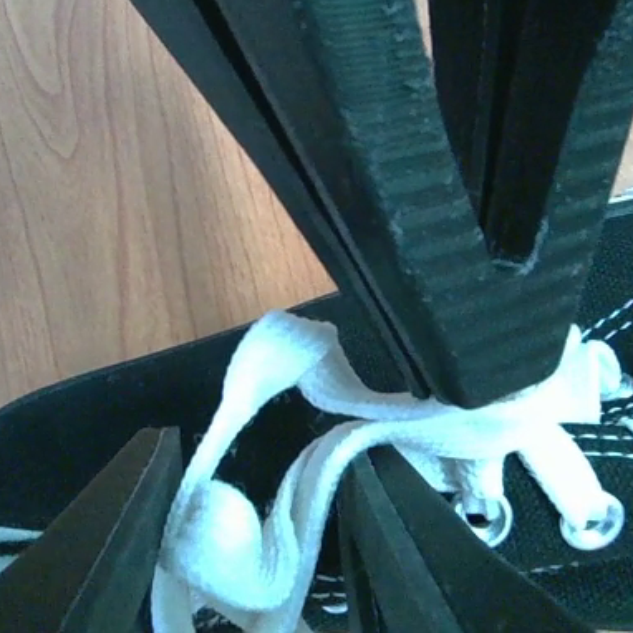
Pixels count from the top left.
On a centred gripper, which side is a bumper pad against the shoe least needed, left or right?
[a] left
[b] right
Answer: a
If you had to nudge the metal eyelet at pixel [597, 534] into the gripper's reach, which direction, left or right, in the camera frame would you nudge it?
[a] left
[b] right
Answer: a
